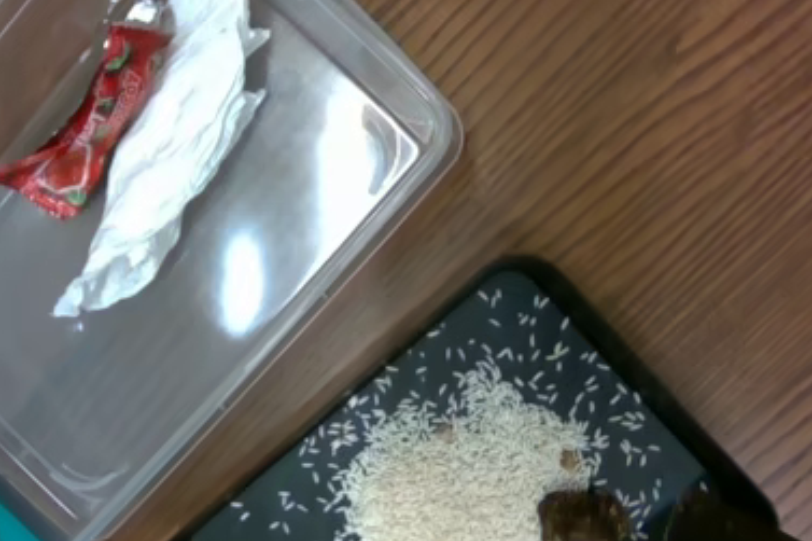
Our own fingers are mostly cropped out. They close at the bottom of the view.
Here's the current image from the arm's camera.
> How far laterally do the gripper fingers have to travel to be aligned with the red wrapper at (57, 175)? Reply in plain English.
It comes to 14.6 cm to the left.
> Checking: how far is the red wrapper from my camera right now? Reply in plain English.
The camera is 37.3 cm from the red wrapper.
